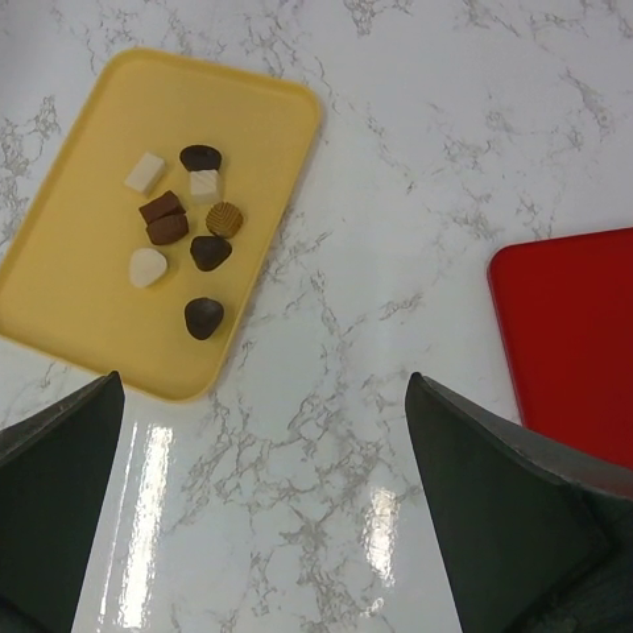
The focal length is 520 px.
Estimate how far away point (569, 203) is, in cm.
42.2
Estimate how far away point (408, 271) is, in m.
0.421
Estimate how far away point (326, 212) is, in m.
0.443
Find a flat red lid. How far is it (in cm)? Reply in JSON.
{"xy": [599, 343], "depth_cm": 38.1}
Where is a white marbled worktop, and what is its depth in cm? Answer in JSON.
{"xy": [443, 120], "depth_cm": 45.6}
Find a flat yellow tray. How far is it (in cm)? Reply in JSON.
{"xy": [73, 265], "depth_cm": 45.2}
